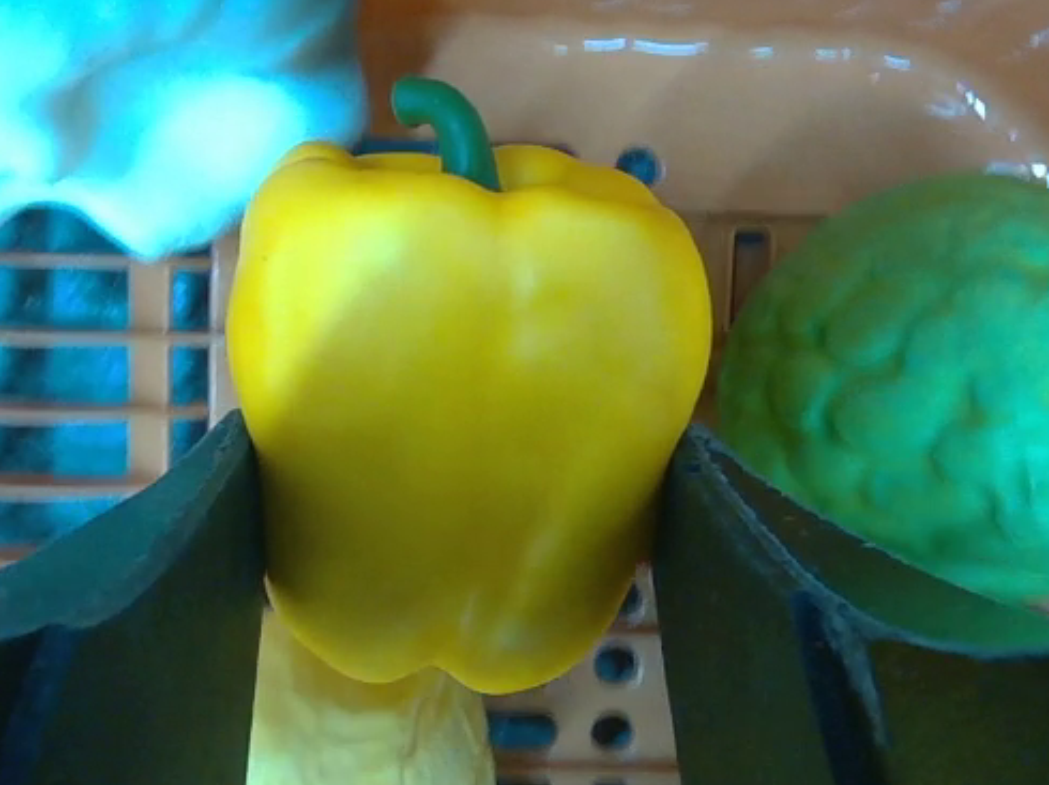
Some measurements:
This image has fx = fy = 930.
**Does the yellow pepper at (463,373) surpass 43mm in width?
[A] Yes
[B] No**
A

**How much distance lies between the white garlic at (110,65) and the green cabbage at (953,373), point to point?
[A] 83mm
[B] 135mm**
B

